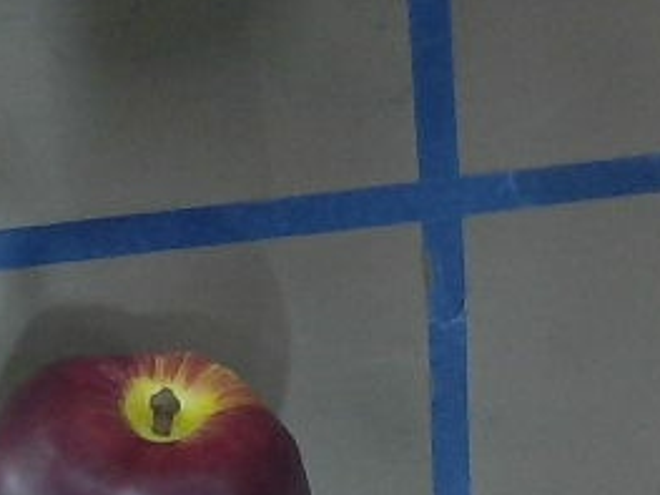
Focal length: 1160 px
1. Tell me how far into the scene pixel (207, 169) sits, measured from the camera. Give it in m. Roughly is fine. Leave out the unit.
0.27
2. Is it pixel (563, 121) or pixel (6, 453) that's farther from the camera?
pixel (563, 121)
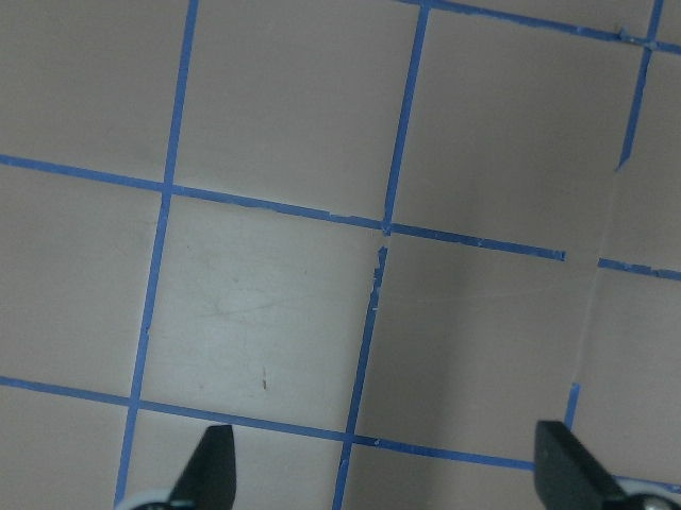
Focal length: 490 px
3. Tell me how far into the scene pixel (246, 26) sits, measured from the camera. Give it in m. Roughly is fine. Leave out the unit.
0.52
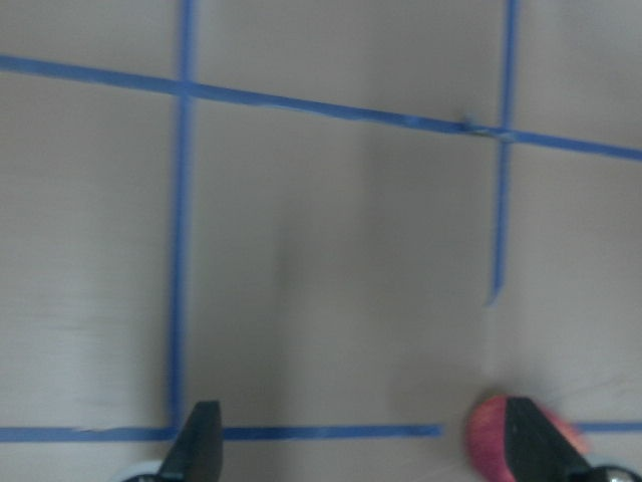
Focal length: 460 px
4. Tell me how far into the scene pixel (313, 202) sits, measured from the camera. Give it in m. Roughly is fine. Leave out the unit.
0.34
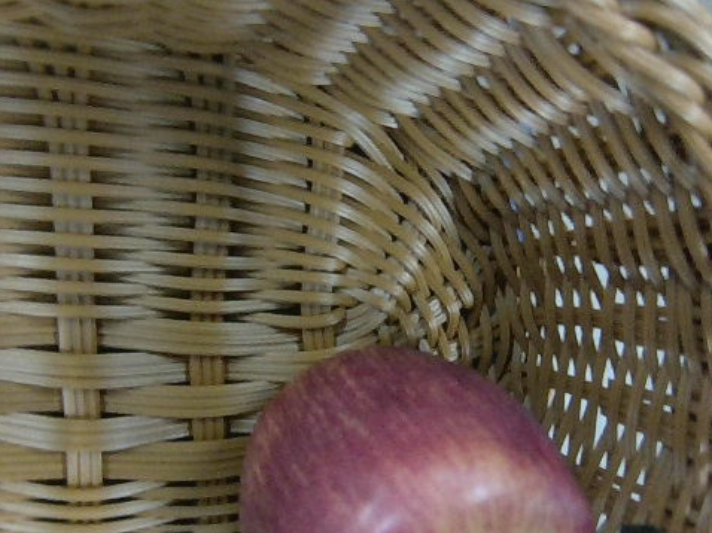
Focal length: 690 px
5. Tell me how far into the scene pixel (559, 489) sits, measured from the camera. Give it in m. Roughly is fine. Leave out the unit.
0.14
